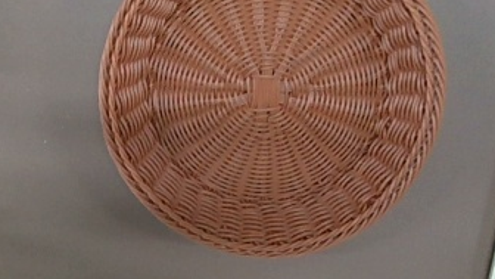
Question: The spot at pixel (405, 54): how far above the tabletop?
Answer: roughly 3.6 centimetres

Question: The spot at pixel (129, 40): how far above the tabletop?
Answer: roughly 4.5 centimetres

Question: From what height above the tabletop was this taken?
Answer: roughly 54.3 centimetres

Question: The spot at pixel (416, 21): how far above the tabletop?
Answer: roughly 6.0 centimetres

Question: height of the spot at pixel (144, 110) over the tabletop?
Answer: roughly 1.8 centimetres

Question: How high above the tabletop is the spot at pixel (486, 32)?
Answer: roughly 0.0 centimetres

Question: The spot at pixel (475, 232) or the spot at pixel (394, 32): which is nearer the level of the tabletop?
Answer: the spot at pixel (475, 232)

